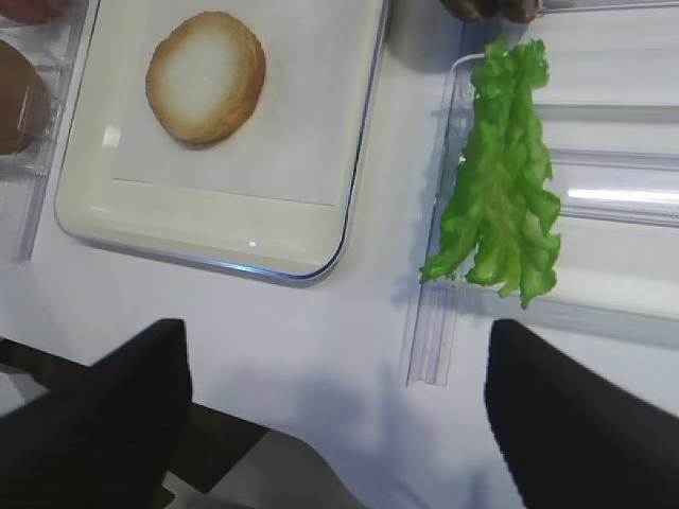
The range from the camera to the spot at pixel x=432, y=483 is 283 millimeters.
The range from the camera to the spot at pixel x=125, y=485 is 89 millimeters.
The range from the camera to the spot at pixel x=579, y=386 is 86 millimeters.
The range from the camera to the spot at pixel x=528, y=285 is 211 millimeters.
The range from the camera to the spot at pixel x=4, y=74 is 422 millimeters.
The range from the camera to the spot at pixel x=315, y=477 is 369 millimeters.
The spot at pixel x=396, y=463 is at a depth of 292 millimeters.
